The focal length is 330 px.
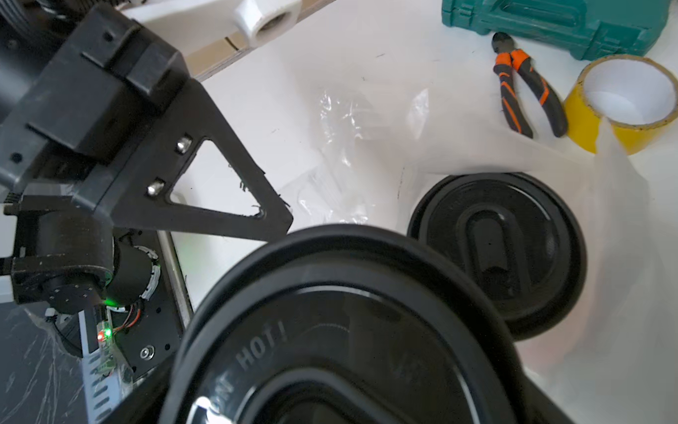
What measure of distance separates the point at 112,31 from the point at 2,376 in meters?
0.467

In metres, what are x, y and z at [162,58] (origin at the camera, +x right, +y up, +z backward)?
(-0.065, 0.053, -0.117)

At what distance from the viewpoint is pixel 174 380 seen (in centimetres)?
7.2

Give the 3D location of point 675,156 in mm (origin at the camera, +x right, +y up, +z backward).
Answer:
(350, 55, -349)

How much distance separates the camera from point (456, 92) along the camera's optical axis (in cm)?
42.0

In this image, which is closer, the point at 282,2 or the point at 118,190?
the point at 118,190

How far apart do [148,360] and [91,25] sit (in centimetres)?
34.4

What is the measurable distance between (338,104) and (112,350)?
38.0 cm

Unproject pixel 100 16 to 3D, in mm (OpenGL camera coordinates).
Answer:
(-87, 66, -113)

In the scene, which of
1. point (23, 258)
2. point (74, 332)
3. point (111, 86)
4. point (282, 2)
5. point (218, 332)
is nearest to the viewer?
point (218, 332)

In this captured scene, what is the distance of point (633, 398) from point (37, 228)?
510 millimetres

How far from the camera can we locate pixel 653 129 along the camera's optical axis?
0.315m

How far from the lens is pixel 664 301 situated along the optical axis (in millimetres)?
310

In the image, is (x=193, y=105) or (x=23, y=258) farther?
(x=23, y=258)

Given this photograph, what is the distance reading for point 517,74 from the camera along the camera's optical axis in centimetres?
41.1

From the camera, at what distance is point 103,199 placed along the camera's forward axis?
13.1 cm

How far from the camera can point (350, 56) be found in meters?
0.473

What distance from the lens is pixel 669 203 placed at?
0.336 meters

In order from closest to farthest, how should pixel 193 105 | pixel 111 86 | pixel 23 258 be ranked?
pixel 111 86
pixel 193 105
pixel 23 258

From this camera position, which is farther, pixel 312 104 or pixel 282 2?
pixel 312 104

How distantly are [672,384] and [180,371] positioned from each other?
15.34 inches

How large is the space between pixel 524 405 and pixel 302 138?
1.305 feet

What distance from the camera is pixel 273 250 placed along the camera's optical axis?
0.080m
